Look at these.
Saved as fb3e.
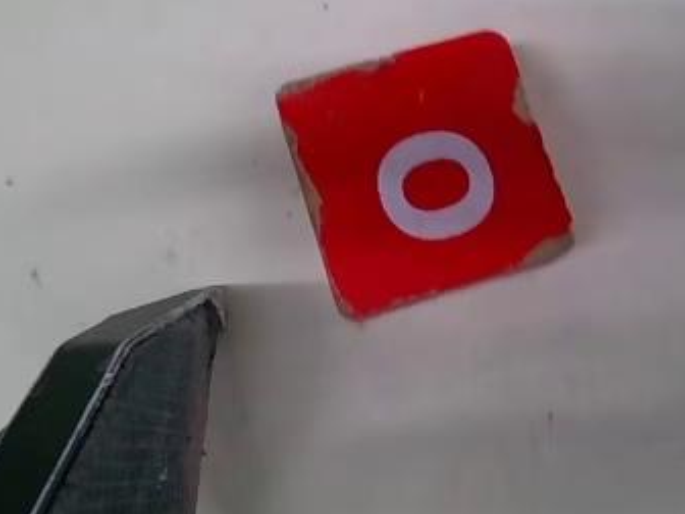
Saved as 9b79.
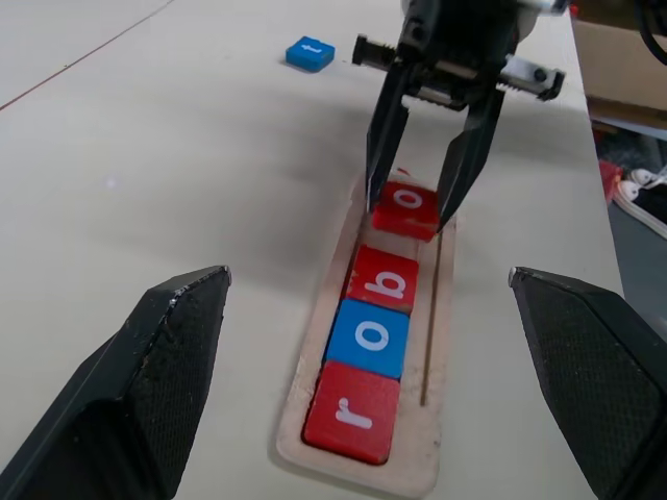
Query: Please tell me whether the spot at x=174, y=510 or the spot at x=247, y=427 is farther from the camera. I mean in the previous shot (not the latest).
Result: The spot at x=247, y=427
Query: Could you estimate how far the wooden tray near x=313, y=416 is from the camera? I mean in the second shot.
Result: 14.1 centimeters
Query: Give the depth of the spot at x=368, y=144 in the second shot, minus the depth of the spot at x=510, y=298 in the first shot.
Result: 9.2 centimeters
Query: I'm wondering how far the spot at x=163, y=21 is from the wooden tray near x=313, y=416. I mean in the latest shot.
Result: 37.4 centimeters
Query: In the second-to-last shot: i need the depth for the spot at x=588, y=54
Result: 10.9 centimeters
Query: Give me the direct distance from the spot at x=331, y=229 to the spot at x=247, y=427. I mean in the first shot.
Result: 2.7 centimeters
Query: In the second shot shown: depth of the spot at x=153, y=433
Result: 6.3 centimeters
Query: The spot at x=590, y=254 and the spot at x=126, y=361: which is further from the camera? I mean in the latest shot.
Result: The spot at x=590, y=254
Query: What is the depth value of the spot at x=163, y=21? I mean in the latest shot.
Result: 36.2 centimeters
